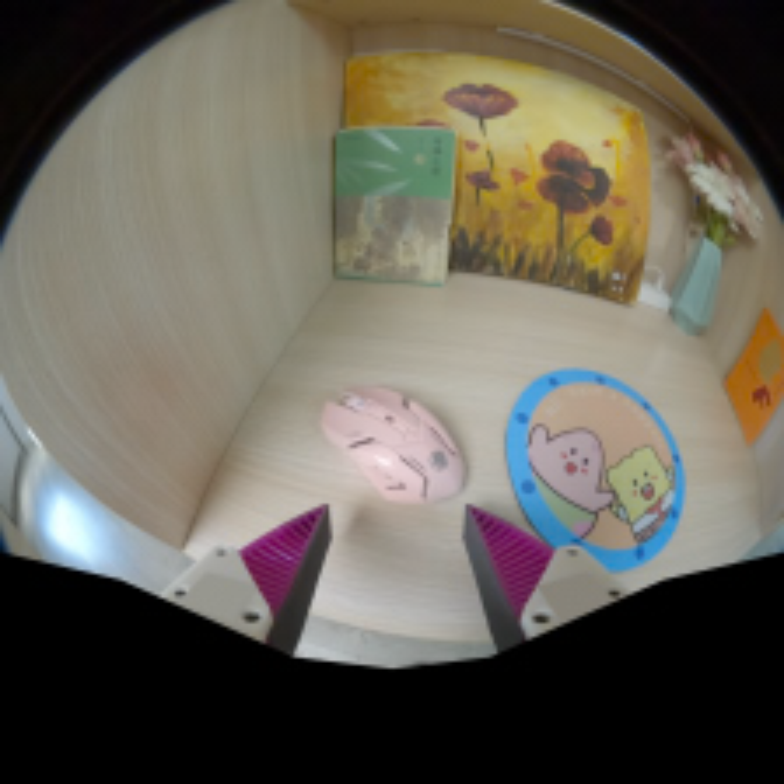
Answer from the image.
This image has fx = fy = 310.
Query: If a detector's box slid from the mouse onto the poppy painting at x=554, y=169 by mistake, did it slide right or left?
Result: Right
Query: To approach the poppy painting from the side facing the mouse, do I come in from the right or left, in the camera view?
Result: Left
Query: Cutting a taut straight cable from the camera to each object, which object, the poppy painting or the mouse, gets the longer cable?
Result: The poppy painting
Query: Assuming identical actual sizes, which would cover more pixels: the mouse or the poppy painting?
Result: The mouse
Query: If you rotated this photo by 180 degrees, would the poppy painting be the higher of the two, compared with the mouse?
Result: No
